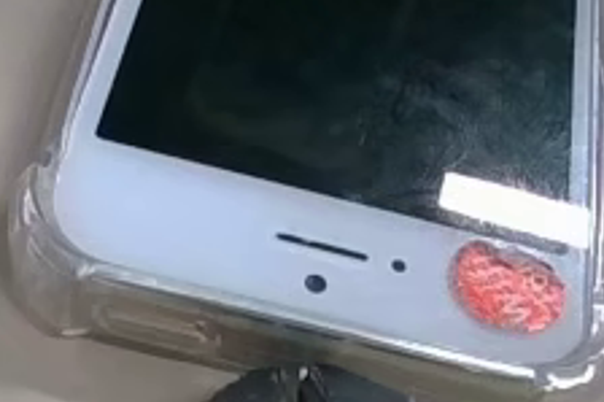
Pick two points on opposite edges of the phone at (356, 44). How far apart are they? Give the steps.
Real size ≈ 5.9 cm
Edges: (90, 44), (599, 44)
Size in the image = 599 - 90 = 509 px
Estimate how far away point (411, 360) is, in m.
0.098
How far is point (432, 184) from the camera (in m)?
0.108
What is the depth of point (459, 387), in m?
0.099
